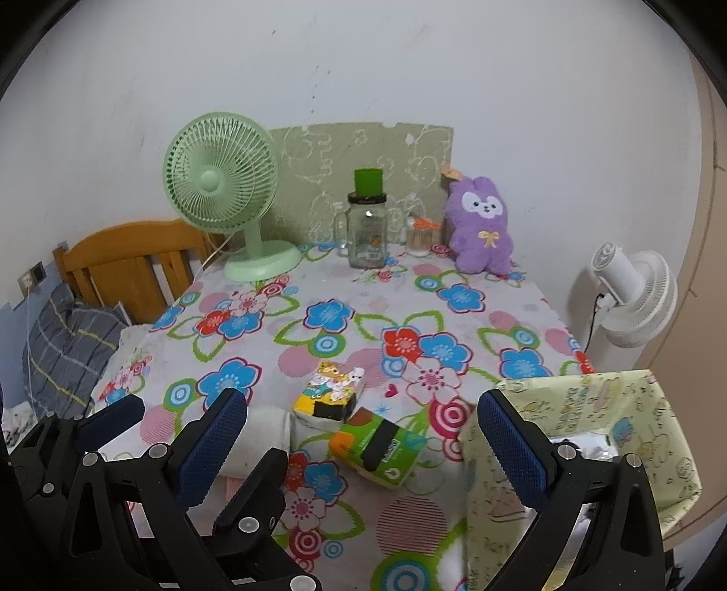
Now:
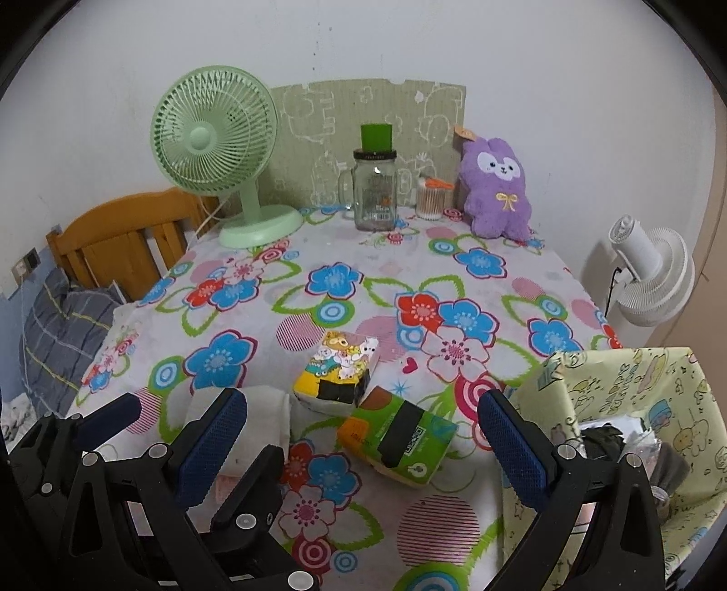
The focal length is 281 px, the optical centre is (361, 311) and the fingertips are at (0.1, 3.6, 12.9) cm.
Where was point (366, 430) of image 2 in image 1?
[351, 441]
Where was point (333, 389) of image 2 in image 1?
[326, 409]
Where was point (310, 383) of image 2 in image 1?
[307, 404]
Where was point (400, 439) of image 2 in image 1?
[379, 449]
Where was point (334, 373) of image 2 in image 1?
[326, 396]
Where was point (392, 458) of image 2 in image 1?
[372, 464]
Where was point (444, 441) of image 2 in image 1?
[414, 452]
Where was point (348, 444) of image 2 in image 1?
[337, 453]
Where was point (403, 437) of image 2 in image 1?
[381, 447]
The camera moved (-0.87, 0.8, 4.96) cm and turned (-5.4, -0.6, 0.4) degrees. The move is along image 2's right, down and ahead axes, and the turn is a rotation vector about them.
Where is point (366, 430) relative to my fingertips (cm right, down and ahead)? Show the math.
Same point in image 1: (351, 441)
Lens distortion: too large to triangulate
Estimated depth: about 18.0 cm
Right of the camera: about 0.3 cm
Down from the camera: about 8.1 cm
Offset = (right, down, depth) - fingertips = (0.3, 8.1, 18.0) - (0.1, 3.6, 12.9) = (0.2, 4.5, 5.1) cm
Between the fingers? no
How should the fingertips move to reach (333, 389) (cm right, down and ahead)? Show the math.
Same point in image 1: (326, 409)
Lens distortion: small
With the camera's turn undone = (326, 409) rotated by (5.4, 0.6, -0.4) degrees = (330, 380)
Disparity in y = 380 - 389 = -9 px, too small to triangulate
Estimated depth: about 21.0 cm
Right of the camera: about -2.1 cm
Down from the camera: about 6.0 cm
Offset = (right, down, depth) - fingertips = (-2.1, 6.0, 21.0) - (0.1, 3.6, 12.9) = (-2.2, 2.4, 8.1) cm
Between the fingers? no
